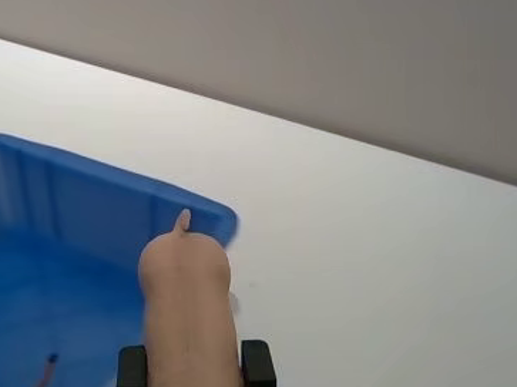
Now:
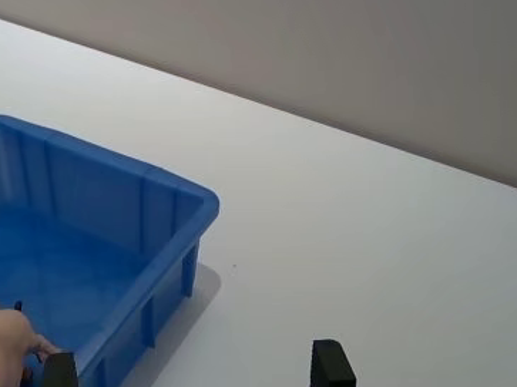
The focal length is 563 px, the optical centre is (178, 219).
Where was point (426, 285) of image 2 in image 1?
[455, 298]
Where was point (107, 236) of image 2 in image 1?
[115, 259]
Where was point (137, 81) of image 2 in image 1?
[135, 96]
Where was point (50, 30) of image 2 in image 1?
[43, 46]
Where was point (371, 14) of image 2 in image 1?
[378, 18]
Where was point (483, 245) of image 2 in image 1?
[509, 253]
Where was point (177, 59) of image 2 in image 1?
[176, 71]
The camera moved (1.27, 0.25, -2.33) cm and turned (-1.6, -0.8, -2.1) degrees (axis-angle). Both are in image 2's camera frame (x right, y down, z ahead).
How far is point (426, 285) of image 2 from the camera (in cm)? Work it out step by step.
Same point in image 1: (455, 298)
Lens distortion: small
Corrected for the turn = (455, 298) rotated by (1.6, 0.8, 2.1) degrees = (461, 293)
Parallax in x = 461 − 426 = 35 px
Pixels from centre = 461 − 178 = 283 px
Depth = (focal length × move right − pixels from centre × move ahead) / parallax = (563 × 1.27 − 283 × (-2.33)) / 35 = (715.01 − (-659.39)) / 35 = 1374.4 / 35 = 39.3 cm
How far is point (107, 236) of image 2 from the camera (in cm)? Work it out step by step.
Same point in image 1: (115, 259)
Lens distortion: small
Corrected for the turn = (115, 259) rotated by (1.6, 0.8, 2.1) degrees = (122, 241)
Parallax in x = 122 − 107 = 15 px
Pixels from centre = 122 − 178 = -56 px
Depth = (focal length × move right − pixels from centre × move ahead) / parallax = (563 × 1.27 − (-56) × (-2.33)) / 15 = (715.01 − 130.48) / 15 = 584.53 / 15 = 39.0 cm
